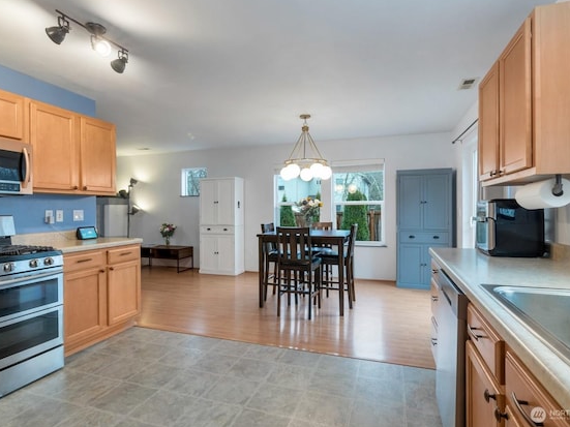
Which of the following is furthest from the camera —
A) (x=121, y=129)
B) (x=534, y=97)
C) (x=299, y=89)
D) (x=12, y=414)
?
(x=121, y=129)

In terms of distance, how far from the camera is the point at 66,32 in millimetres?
1897

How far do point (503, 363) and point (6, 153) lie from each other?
127 inches

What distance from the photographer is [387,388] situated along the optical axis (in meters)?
2.14

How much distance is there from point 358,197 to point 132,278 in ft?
12.6

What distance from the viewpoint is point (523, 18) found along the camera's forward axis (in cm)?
200

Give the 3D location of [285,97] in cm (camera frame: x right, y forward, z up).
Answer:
(0, 335, 127)

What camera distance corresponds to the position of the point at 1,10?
1836 mm

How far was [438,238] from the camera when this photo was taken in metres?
4.61

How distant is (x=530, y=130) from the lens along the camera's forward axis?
1453mm

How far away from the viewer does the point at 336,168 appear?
550 centimetres

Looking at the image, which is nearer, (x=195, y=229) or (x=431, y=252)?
(x=431, y=252)

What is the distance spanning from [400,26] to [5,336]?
337 centimetres

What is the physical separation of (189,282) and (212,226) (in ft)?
3.91

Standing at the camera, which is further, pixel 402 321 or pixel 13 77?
pixel 402 321

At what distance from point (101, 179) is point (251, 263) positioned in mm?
3410

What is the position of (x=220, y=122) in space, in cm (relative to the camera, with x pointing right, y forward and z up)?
(-91, 430, 129)

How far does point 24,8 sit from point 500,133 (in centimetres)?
298

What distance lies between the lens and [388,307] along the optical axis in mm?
3833

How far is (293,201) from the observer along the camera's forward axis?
589 centimetres

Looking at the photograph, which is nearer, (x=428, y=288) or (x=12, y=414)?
(x=12, y=414)

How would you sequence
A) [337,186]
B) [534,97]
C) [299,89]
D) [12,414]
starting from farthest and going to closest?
[337,186] > [299,89] > [12,414] > [534,97]

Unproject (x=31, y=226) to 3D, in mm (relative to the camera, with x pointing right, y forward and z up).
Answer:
(-2288, 2692, -121)
